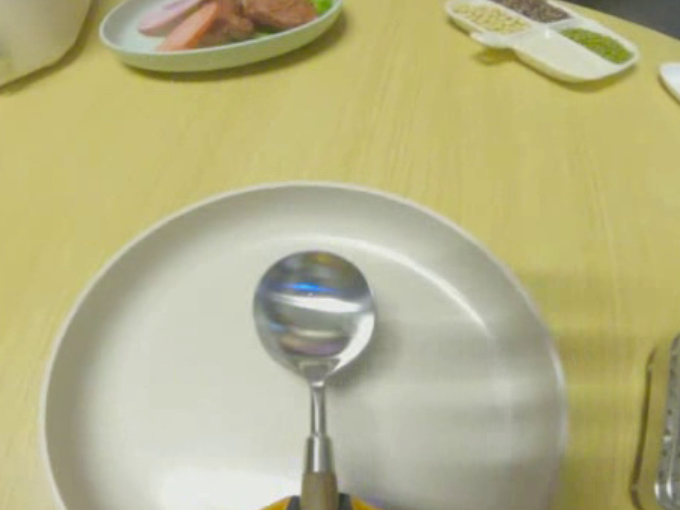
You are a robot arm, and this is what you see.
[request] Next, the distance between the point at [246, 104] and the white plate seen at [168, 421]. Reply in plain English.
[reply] About 24.3 cm, straight-line.
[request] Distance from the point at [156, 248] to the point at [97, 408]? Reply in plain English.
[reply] Somewhere around 8.6 cm.
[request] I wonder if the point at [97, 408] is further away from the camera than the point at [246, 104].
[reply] No
